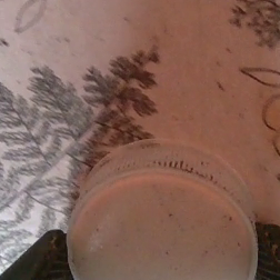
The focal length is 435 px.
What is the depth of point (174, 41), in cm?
8.4
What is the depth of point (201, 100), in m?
0.087
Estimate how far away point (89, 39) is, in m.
0.086
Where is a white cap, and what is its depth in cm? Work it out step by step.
Location: (162, 239)
Opposite edges: (67, 237), (257, 237)
Apparent size = 257 − 67 = 190 px
Real size ≈ 3.8 cm
Depth = focal length × real size ÷ apparent size = 435 × 3.8 ÷ 190 = 8.7 cm
